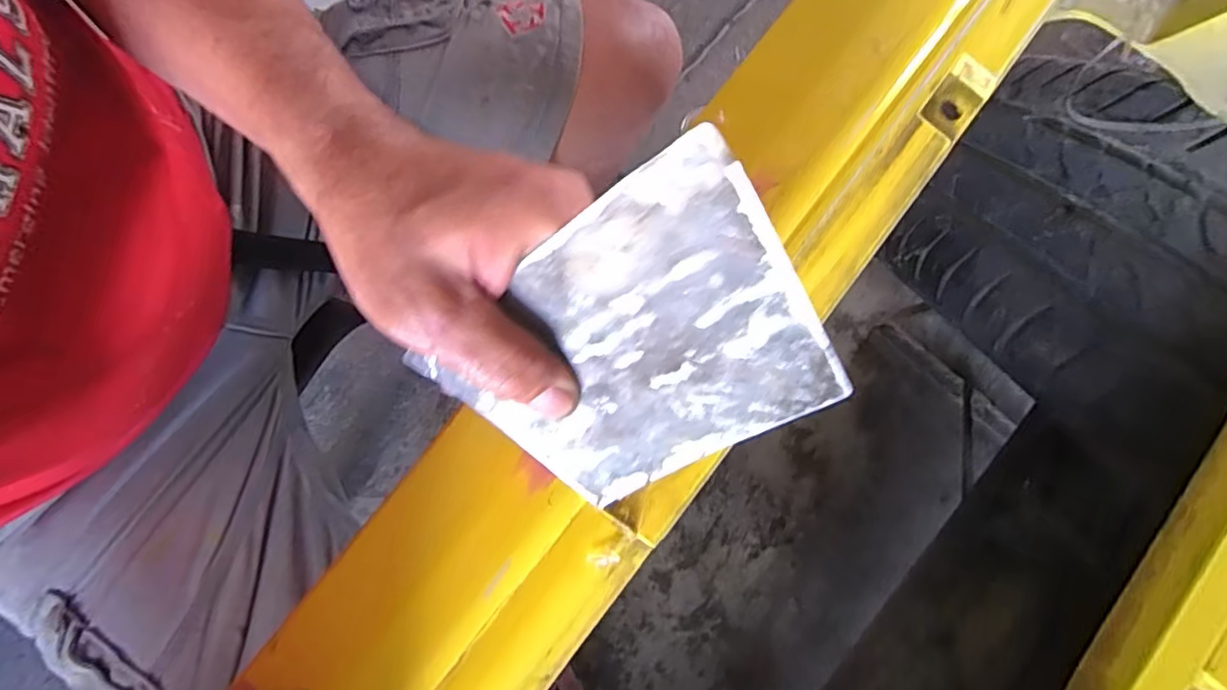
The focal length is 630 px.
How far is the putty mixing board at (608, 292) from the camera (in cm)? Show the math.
Edge pixels: (405, 365), (721, 134)
Real size ≈ 13.4 cm
Size in the image = √((721 − 405)² + (365 − 134)²) = 391 px
Distance from the camera = focal length × real size ÷ size in the image = 630 × 13.4 ÷ 391 = 21.6 cm
